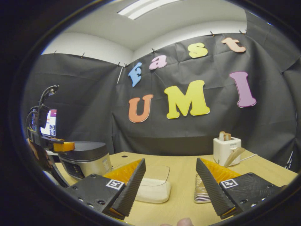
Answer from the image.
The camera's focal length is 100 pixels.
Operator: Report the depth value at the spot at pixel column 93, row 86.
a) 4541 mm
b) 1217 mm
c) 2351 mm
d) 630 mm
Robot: b) 1217 mm
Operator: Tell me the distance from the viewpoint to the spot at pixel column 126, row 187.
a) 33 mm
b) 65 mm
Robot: b) 65 mm
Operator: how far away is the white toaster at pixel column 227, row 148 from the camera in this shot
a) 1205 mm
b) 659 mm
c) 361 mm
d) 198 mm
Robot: c) 361 mm
